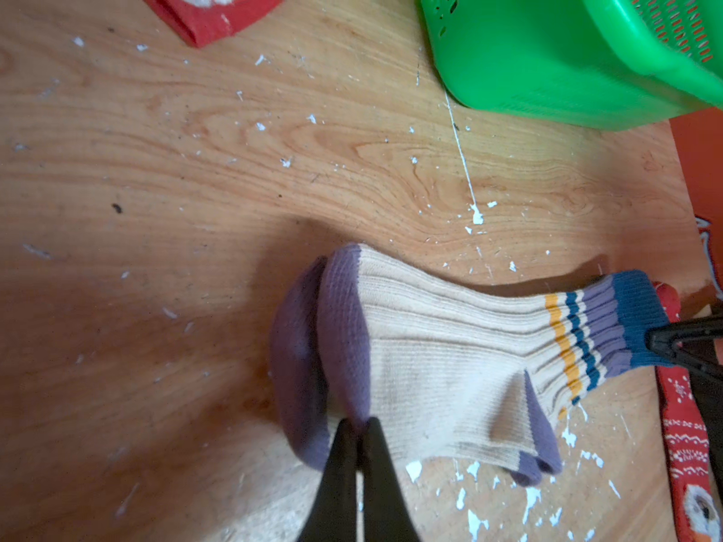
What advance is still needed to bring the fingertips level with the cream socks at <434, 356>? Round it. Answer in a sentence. The remaining forward travel before the fingers are even with the cream socks at <434, 356> is 5 centimetres.
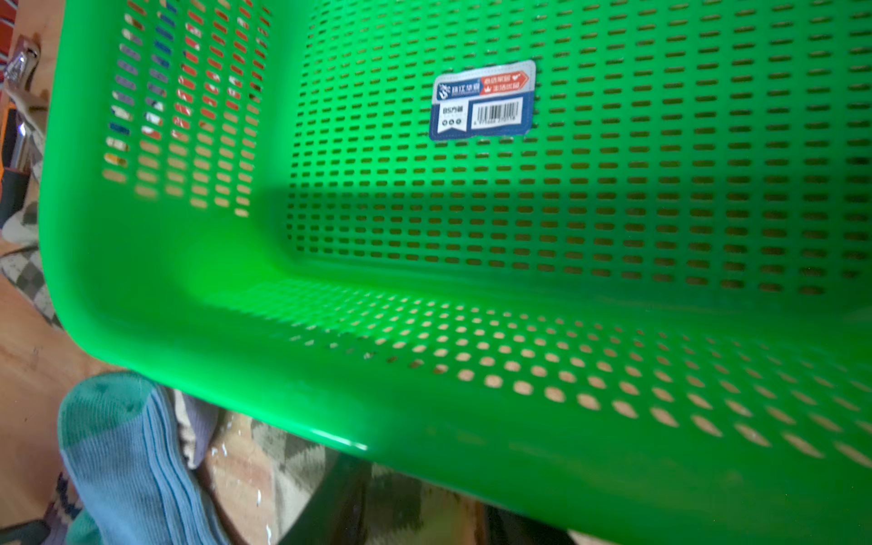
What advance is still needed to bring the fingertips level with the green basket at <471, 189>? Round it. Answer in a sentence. The remaining forward travel before the fingers are even with the green basket at <471, 189> is 10 centimetres.
